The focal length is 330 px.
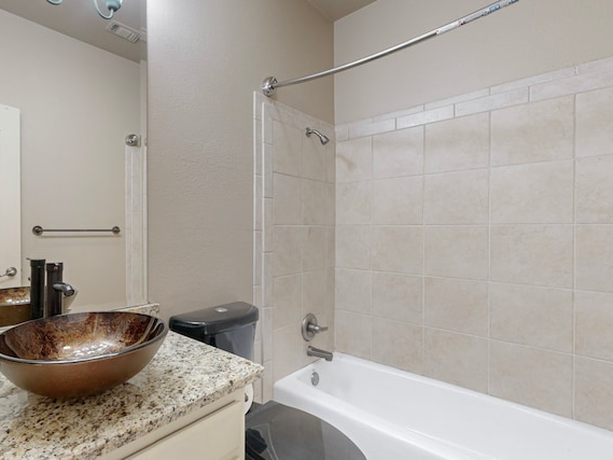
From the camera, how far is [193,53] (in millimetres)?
1400

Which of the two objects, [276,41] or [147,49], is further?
[276,41]

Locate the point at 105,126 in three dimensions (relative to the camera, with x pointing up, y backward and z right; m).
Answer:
(0.36, -1.17, -0.70)

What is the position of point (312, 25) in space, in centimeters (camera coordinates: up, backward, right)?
(125, -201, 4)

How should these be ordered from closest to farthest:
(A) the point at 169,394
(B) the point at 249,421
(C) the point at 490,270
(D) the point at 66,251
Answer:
(A) the point at 169,394
(D) the point at 66,251
(B) the point at 249,421
(C) the point at 490,270

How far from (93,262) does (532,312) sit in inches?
71.1

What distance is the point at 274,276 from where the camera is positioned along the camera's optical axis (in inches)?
68.8

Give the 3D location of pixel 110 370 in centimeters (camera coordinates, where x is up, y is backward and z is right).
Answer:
(-28, -66, -39)

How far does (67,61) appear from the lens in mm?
1074

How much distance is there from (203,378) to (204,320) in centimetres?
49

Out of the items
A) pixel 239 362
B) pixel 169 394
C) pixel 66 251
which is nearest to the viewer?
pixel 169 394

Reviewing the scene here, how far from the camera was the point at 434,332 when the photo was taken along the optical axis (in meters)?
1.76

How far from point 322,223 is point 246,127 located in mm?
752

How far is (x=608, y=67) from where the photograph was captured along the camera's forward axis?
131cm

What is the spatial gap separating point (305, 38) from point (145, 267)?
157 cm

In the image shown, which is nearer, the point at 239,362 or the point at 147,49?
the point at 239,362

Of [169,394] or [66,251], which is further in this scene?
[66,251]

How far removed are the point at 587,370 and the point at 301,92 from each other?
6.29 feet

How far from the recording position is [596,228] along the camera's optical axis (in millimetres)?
1336

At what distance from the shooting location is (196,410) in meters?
0.76

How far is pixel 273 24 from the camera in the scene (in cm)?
175

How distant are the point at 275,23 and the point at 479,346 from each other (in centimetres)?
197

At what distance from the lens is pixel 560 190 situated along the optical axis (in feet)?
4.62
